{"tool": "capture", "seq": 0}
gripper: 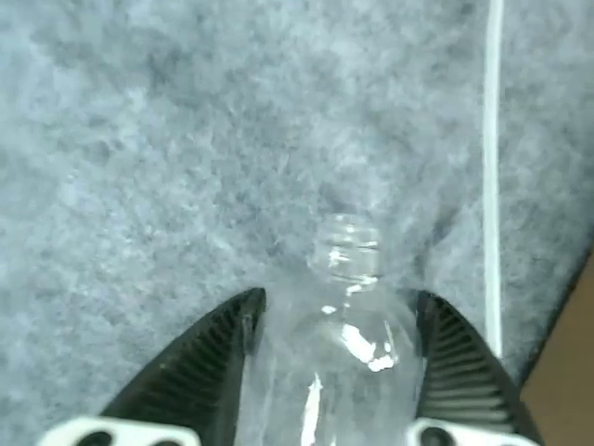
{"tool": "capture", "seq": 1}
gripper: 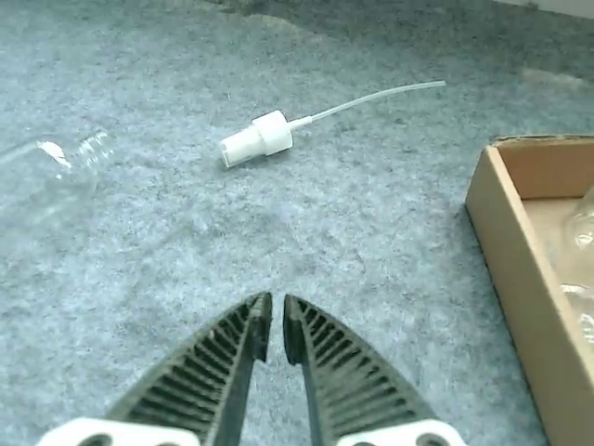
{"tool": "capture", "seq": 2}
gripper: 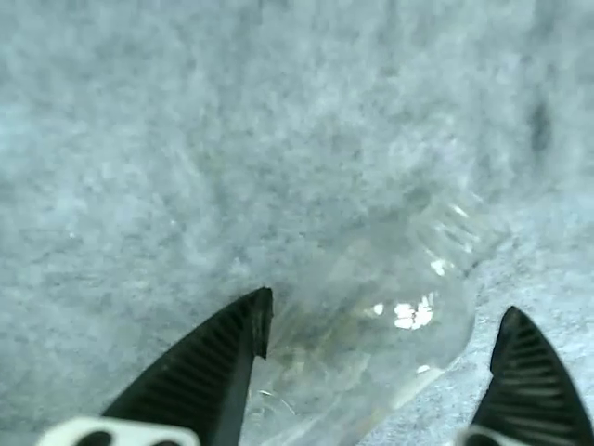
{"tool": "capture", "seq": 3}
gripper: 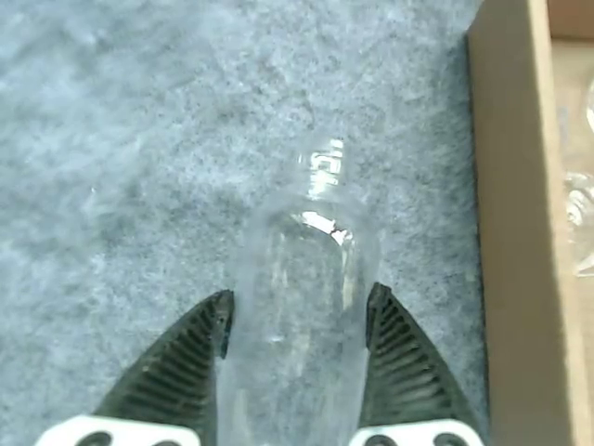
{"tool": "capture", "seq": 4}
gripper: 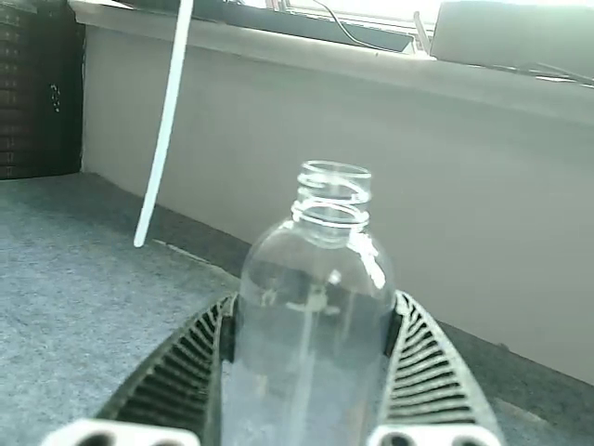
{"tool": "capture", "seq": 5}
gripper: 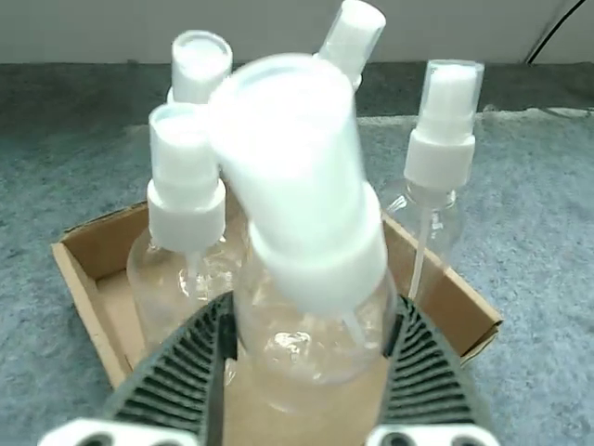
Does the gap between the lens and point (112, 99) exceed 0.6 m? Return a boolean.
False
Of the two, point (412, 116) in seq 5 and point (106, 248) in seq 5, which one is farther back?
Point (412, 116) in seq 5
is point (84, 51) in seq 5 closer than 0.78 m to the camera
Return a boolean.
True
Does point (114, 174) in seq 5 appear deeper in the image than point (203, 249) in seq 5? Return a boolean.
True
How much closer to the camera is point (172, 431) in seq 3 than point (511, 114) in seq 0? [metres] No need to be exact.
0.04 m
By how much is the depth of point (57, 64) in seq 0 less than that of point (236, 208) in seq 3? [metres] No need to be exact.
0.04 m
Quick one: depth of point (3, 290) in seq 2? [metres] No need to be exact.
Around 0.11 m
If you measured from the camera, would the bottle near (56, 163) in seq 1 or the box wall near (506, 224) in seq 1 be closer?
The box wall
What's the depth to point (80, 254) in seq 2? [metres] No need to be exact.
Around 0.11 m
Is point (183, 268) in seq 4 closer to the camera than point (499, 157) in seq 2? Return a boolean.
False
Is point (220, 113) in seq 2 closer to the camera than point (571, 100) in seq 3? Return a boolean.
True
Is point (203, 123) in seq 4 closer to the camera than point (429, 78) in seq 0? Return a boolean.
False
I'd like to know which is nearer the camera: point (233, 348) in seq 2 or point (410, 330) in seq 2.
Point (233, 348) in seq 2
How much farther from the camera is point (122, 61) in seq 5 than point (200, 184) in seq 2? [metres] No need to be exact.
0.28 m
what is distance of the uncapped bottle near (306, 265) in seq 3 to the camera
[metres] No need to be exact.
Around 0.14 m
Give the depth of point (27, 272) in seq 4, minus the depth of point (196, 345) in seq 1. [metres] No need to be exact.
0.32 m
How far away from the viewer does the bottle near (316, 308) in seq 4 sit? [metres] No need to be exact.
Around 0.11 m
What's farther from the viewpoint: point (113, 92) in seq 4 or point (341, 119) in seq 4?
Point (113, 92) in seq 4
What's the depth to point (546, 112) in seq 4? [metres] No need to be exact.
Around 0.37 m
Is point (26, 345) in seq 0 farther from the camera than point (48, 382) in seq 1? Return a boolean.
False
